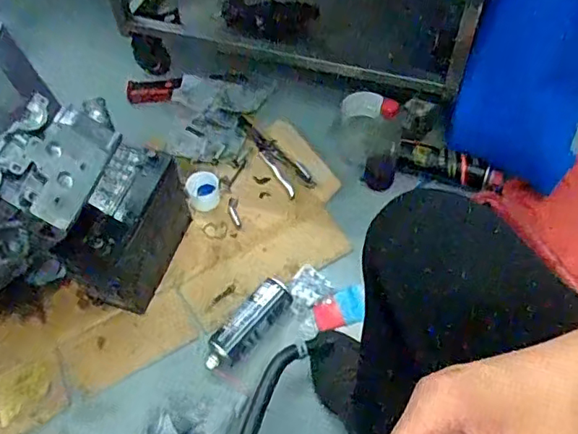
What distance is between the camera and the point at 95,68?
1835mm

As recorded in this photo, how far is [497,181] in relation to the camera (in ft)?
3.64

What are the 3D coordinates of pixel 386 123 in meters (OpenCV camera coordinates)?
(0.206, -0.196, 1.130)

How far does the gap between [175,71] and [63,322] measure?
652mm

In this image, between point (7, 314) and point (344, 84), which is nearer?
point (7, 314)

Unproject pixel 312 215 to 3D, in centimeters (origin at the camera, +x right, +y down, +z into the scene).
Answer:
(4.8, -0.2, 110.3)

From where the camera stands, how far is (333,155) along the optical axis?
1.18 metres

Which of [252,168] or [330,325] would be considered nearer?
[330,325]

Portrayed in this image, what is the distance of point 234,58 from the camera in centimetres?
124.9

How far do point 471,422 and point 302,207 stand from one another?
84.0cm

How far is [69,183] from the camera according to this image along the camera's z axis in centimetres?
74.0

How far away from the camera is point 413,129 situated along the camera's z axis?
1.12 metres

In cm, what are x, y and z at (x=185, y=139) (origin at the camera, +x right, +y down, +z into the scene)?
(-23.4, -17.5, 121.5)

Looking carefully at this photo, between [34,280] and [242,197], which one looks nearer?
[34,280]

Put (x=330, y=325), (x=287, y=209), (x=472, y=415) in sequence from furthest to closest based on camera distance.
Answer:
(x=287, y=209) → (x=330, y=325) → (x=472, y=415)

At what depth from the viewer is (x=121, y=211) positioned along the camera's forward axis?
910 mm

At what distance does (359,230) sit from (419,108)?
0.28m

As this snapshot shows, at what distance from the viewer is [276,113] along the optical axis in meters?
1.22

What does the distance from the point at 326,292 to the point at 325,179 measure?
0.25 metres

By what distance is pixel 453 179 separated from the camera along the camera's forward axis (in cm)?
114.4

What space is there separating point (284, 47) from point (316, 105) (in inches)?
5.69

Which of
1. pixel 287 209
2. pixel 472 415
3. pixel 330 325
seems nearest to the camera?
pixel 472 415

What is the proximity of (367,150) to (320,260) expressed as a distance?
27.1 centimetres
